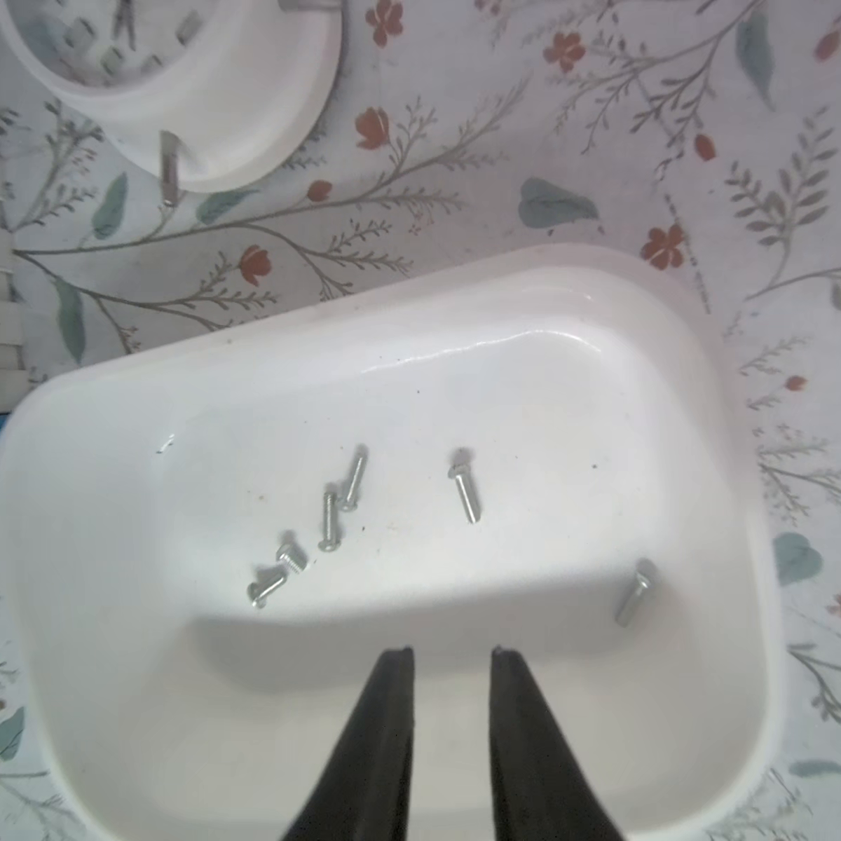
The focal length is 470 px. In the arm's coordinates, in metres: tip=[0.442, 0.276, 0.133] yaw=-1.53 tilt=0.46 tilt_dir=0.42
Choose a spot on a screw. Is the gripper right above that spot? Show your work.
Screw: at (457, 474)
Where the gripper would land: (497, 530)
Offset right in the picture ≈ -0.017 m
Offset up in the picture ≈ 0.022 m
Picture right, in the arm's axes = (cos(yaw), sin(yaw)) = (cos(-1.53), sin(-1.53)) = (0.041, -0.999)
Picture up, in the arm's axes = (-sin(yaw), cos(yaw)) = (0.999, 0.041)
Move = offset right · picture right + offset up · picture up = -0.017 · (0.041, -0.999) + 0.022 · (0.999, 0.041) = (0.021, 0.018) m
New position = tip + move = (0.442, 0.276) + (0.021, 0.018) = (0.463, 0.294) m
Distance to move = √(0.021² + 0.018²) = 0.028 m
Lined up (within 0.02 m)? 0.028 ≥ 0.02, so no
